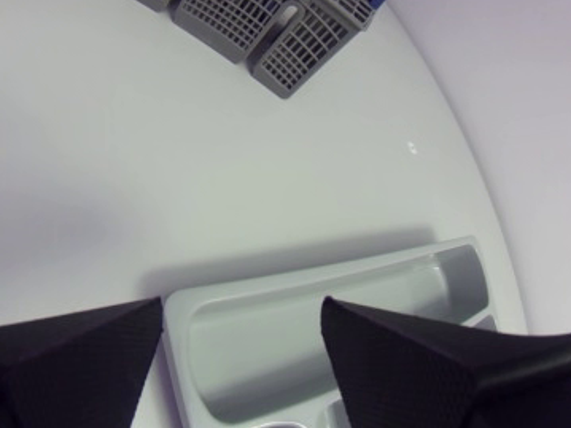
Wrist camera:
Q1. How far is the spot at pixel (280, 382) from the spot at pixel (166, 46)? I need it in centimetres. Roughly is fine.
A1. Around 30 centimetres.

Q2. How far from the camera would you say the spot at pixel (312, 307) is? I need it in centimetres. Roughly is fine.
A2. It's about 28 centimetres away.

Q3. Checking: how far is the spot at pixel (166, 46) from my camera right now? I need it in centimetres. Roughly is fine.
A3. Roughly 30 centimetres from the viewpoint.

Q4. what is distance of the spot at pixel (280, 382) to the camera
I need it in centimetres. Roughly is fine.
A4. Roughly 24 centimetres.

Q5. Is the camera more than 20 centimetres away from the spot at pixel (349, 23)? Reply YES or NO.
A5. YES.

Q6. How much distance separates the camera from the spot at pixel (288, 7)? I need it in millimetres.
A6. It's about 278 millimetres away.

